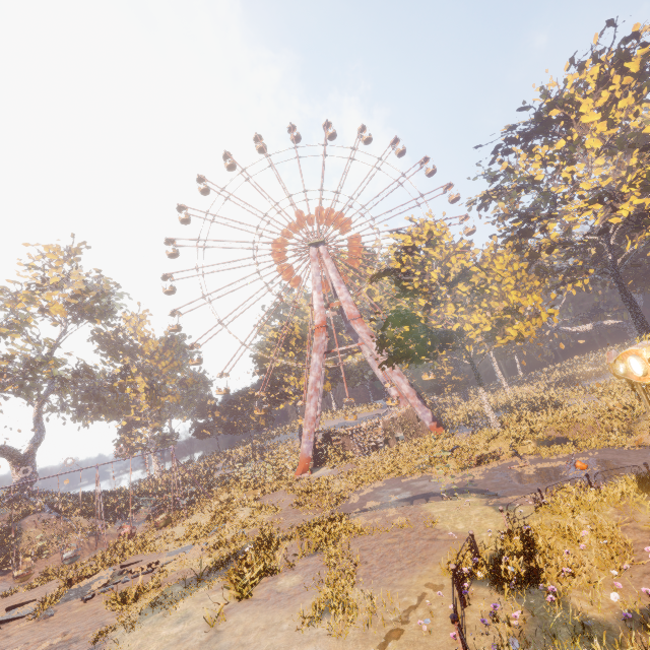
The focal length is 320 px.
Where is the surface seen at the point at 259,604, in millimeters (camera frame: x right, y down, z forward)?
(-2148, 9174, 10656)

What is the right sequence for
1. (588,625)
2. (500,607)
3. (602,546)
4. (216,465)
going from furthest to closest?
(216,465)
(602,546)
(500,607)
(588,625)

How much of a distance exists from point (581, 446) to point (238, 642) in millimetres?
22463

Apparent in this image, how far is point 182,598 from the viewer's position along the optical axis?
12.4 metres

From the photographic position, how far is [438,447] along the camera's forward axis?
2875 cm

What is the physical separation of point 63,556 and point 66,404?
96.0 feet

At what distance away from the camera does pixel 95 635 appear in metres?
11.3

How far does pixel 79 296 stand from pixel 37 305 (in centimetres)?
940

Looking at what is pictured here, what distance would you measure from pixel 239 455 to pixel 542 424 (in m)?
47.5

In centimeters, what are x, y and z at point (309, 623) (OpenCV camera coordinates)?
(-44, 837, 912)

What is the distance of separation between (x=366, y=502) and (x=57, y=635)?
15220mm

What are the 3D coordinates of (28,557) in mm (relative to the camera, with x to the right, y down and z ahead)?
(-23200, 18186, 25469)

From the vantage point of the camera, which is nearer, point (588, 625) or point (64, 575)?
point (588, 625)

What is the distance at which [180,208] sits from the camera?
4816 centimetres

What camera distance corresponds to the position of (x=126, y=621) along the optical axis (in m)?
11.9

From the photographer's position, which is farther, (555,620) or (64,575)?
(64,575)

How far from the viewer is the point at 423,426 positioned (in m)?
37.0

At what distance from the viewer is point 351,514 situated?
17.4 m

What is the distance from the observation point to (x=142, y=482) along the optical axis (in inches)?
2217

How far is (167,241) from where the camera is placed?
153ft

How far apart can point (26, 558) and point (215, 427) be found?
4071 cm

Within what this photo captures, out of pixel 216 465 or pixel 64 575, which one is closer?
pixel 64 575

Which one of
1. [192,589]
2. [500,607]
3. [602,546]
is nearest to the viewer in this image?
[500,607]
